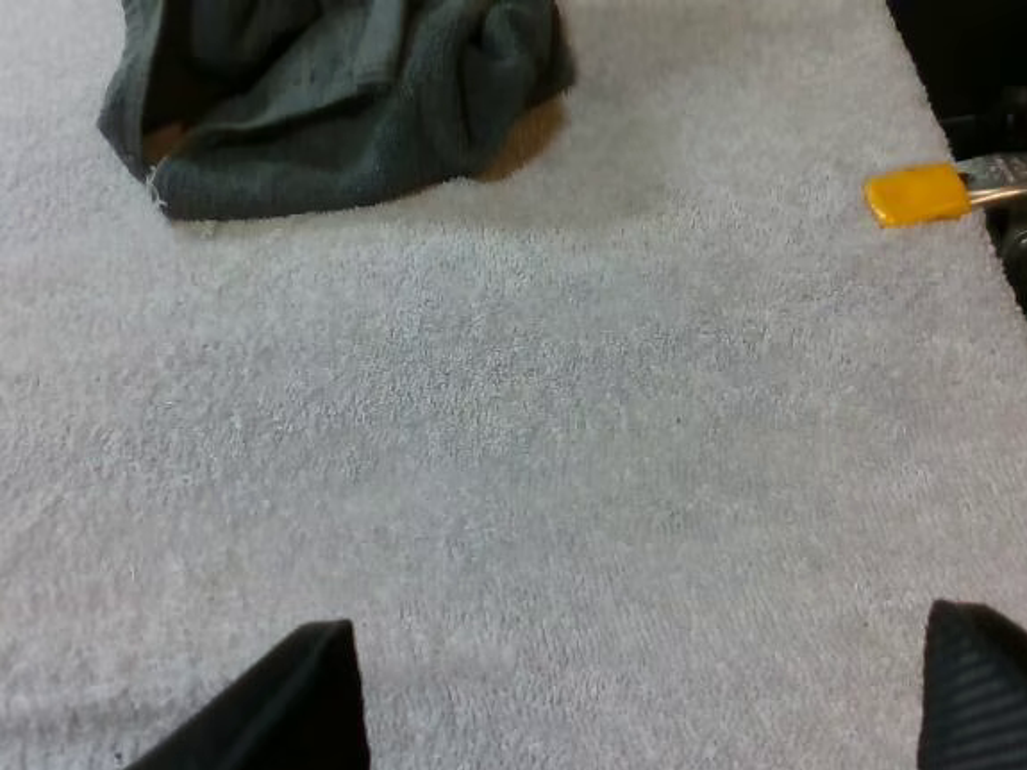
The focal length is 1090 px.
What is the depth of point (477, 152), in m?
0.420
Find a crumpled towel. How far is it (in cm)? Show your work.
Location: (331, 90)
Edge pixels: (100, 110), (524, 110)
Size in pixels = 524 − 100 = 424 px
Physical size ≈ 16.9 cm
Depth = focal length × physical size / size in pixels = 1090 × 16.9 / 424 = 43.4 cm
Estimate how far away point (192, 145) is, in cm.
42.9
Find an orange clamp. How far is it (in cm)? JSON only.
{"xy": [990, 188], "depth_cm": 39.5}
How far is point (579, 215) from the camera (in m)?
0.412
